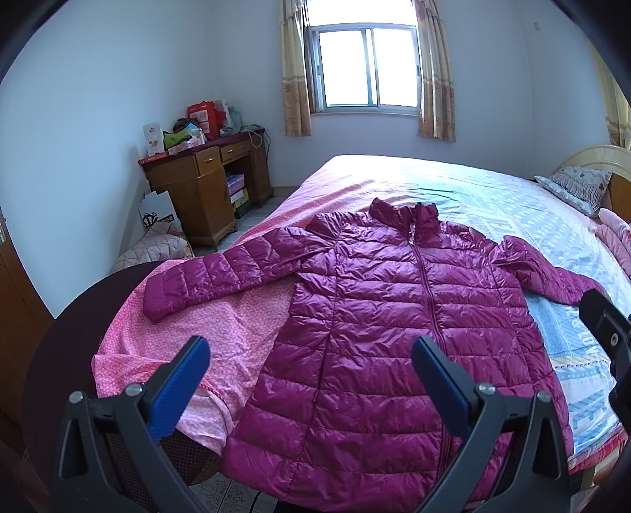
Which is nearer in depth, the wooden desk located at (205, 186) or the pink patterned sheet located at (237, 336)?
The pink patterned sheet.

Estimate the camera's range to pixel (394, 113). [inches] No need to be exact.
About 71 inches.

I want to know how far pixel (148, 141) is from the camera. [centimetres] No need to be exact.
About 131 centimetres.

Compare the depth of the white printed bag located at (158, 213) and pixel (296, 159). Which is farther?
Pixel (296, 159).

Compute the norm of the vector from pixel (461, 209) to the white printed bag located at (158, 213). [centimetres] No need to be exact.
About 186 centimetres.

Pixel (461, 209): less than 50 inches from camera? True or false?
True.

